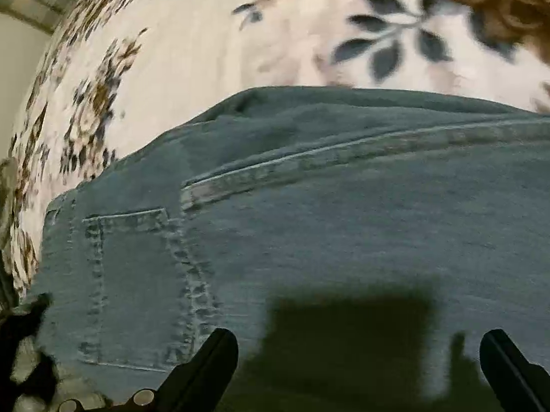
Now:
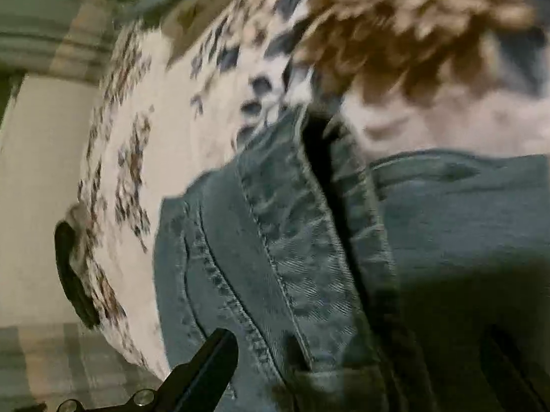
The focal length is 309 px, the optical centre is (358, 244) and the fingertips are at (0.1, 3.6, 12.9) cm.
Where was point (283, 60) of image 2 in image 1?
out of view
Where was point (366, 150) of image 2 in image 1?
[544, 104]
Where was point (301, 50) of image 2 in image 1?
out of view
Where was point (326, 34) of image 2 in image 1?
out of view
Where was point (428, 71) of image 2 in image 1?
out of view
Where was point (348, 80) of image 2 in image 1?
[519, 34]
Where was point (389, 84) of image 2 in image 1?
out of view
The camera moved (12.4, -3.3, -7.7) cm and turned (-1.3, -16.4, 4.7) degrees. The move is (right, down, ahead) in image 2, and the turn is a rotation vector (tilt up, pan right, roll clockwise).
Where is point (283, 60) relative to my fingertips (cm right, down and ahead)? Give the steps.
Same point in image 1: out of view, so can't triangulate
Estimated depth ≈ 20.4 cm
Right of the camera ≈ -5.9 cm
Down from the camera ≈ -14.4 cm
From the fingertips = (right, down, depth) − fingertips = (-5.9, -14.4, 20.4) − (0.1, 3.6, 12.9) = (-6.0, -18.0, 7.5) cm
Would closing now pinch that exact spot? no
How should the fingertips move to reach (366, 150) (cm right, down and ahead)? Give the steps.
Same point in image 1: (544, 104)
Lens distortion: too large to triangulate
Estimated depth ≈ 17.0 cm
Right of the camera ≈ 0.5 cm
Down from the camera ≈ -5.4 cm
From the fingertips = (right, down, depth) − fingertips = (0.5, -5.4, 17.0) − (0.1, 3.6, 12.9) = (0.4, -9.0, 4.1) cm
Would closing now pinch that exact spot? no
